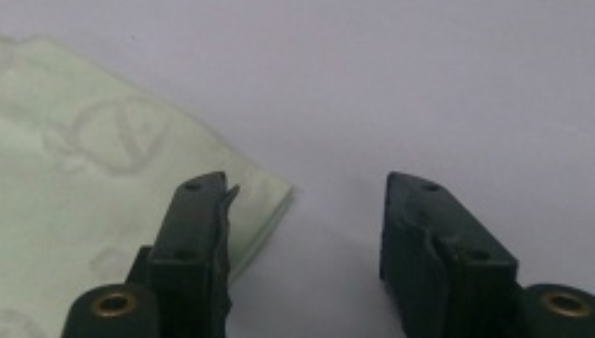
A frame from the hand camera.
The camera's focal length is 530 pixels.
Query: Find the distance between the point at (x=380, y=314) and the point at (x=199, y=104). Measure in centimetres.
Result: Estimated: 7.0 centimeters.
Query: The point at (x=380, y=314) or the point at (x=478, y=280): which one is farther away from the camera?
Result: The point at (x=380, y=314), I'd say.
Query: Find the depth of the point at (x=143, y=64). Measure in centimetres.
Result: Looks like 14.6 centimeters.
Query: I wonder if the point at (x=199, y=104) is further away from the camera than the point at (x=11, y=177). Write 1 for yes and 0 for no.
Result: 1
Query: What's the distance from my viewpoint to the point at (x=101, y=270)? Measure in centimetres.
Result: Somewhere near 9.8 centimeters.
Query: Please report the distance between the lens and the point at (x=459, y=60). Measure in centimetres.
Result: Around 14.9 centimeters.
